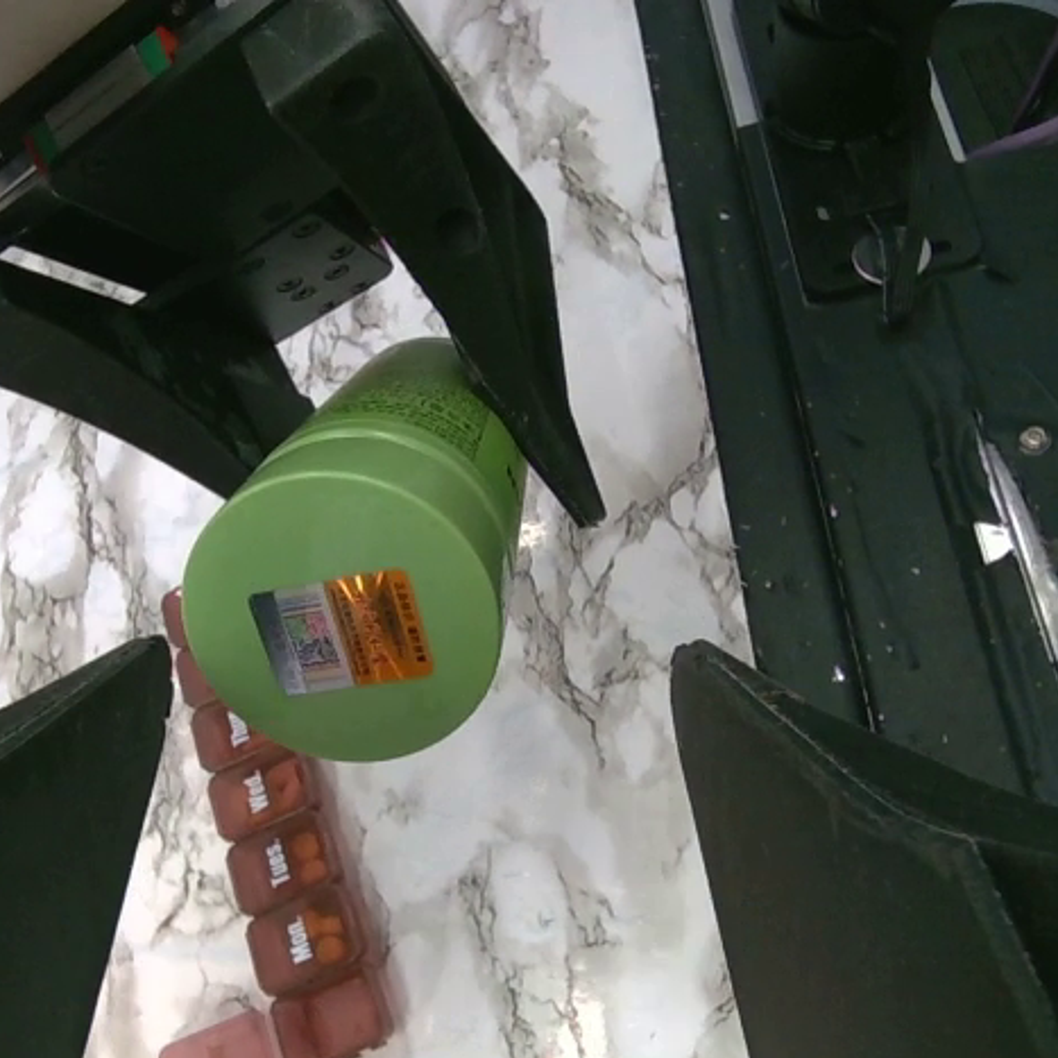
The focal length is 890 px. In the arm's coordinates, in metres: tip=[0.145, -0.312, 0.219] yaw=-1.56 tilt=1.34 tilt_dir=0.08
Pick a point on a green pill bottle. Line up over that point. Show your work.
Green pill bottle: at (347, 578)
Spot straight below the gripper: (419, 666)
Gap right in the picture ≈ -0.003 m
Gap up in the picture ≈ 0.006 m
Picture right, in the arm's axes = (cos(yaw), sin(yaw)) = (cos(-1.56), sin(-1.56)) = (0.011, -1.000)
Picture up, in the arm's axes = (-sin(yaw), cos(yaw)) = (1.000, 0.011)
Move = gap right · picture right + gap up · picture up = -0.003 · (0.011, -1.000) + 0.006 · (1.000, 0.011) = (0.006, 0.003) m
Target = tip + move = (0.145, -0.312) + (0.006, 0.003) = (0.151, -0.309) m
Distance to move = √(0.006² + 0.003²) = 0.007 m
Lined up to begin with (within 0.02 m)? 0.007 < 0.02, so yes
